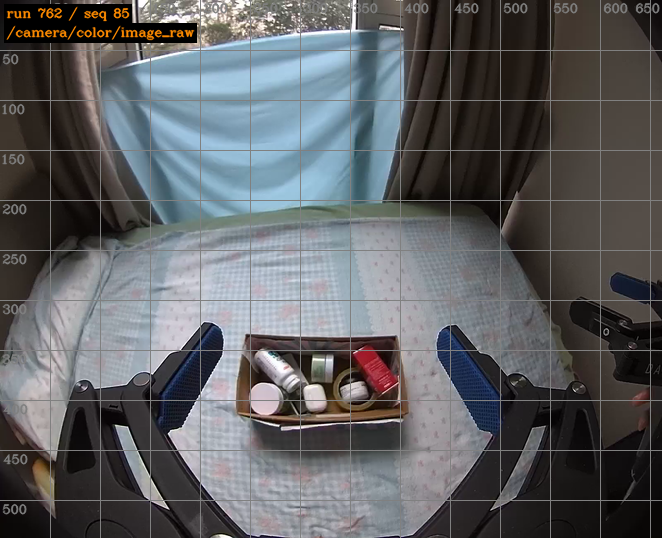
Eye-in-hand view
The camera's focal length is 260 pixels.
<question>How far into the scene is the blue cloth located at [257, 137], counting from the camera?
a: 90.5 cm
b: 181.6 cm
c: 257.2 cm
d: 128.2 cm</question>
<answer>a</answer>
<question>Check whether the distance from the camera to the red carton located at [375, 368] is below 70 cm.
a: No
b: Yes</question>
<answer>b</answer>
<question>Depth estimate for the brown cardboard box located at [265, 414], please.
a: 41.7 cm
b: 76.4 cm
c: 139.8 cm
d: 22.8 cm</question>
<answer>a</answer>
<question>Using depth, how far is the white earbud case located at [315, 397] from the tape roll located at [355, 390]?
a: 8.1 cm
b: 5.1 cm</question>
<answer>a</answer>
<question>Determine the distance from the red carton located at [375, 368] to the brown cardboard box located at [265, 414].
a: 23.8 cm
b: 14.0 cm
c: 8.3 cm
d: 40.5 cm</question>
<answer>a</answer>
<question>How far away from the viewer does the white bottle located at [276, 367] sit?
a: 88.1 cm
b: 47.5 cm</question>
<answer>b</answer>
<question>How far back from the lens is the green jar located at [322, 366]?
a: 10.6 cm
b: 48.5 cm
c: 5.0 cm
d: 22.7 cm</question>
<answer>b</answer>
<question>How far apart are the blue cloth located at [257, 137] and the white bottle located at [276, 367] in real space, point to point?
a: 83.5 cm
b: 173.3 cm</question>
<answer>a</answer>
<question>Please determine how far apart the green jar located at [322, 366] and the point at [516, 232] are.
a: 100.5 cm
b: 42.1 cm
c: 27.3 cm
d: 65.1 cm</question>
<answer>a</answer>
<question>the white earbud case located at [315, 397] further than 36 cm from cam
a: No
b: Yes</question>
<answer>b</answer>
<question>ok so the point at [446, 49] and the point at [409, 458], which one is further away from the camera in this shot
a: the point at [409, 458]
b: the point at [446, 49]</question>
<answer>b</answer>
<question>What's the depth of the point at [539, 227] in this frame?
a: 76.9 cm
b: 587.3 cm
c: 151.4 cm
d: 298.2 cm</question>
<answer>a</answer>
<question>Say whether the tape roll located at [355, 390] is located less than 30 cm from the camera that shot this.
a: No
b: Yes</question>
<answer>a</answer>
